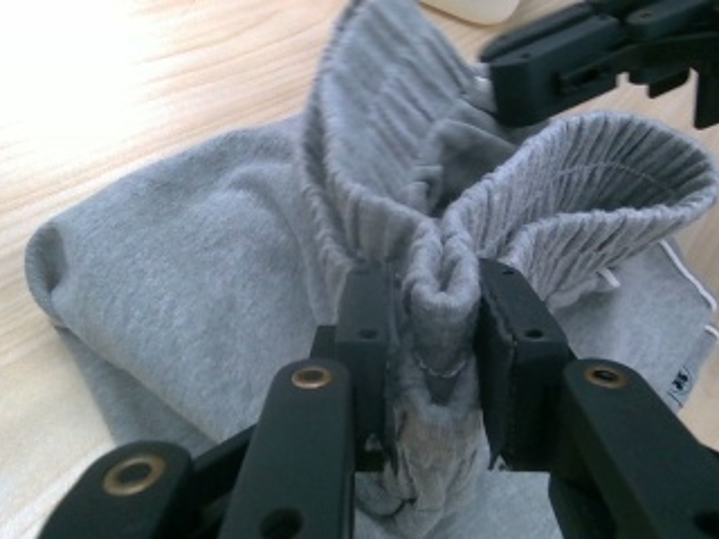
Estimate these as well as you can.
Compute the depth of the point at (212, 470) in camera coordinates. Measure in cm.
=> 6.6 cm
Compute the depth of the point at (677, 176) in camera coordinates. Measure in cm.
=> 14.0 cm
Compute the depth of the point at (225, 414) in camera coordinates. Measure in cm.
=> 13.3 cm
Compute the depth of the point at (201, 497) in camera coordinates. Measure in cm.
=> 6.3 cm
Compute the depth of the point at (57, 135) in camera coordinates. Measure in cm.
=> 20.7 cm
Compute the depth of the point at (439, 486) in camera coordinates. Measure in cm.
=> 10.0 cm
